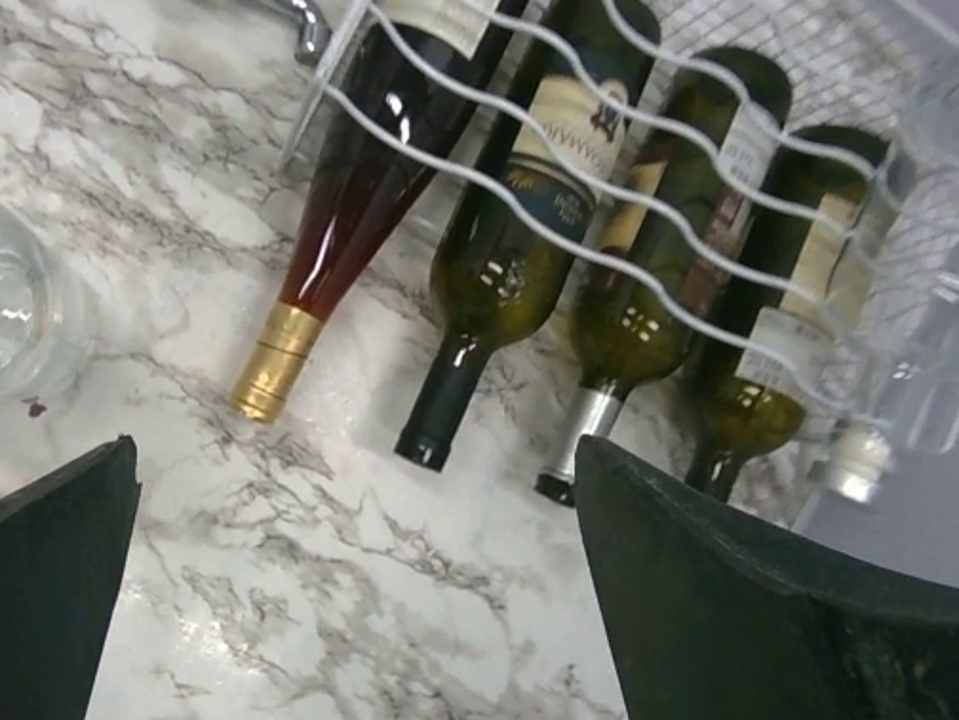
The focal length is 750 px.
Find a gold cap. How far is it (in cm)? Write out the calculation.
Location: (265, 383)
Opposite edges: (249, 415), (300, 311)
Size in the image = sqrt((300 - 249)^2 + (415 - 311)^2) = 116 px
True size: about 6.1 cm
Distance from the camera = focal length * true size / size in the image = 750 * 6.1 / 116 = 39.4 cm
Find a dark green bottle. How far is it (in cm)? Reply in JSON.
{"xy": [497, 277], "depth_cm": 40.4}
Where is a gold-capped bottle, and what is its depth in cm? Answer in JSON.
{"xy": [366, 183], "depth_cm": 39.6}
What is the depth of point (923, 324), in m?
0.362
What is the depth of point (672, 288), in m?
0.419
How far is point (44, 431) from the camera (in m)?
0.410
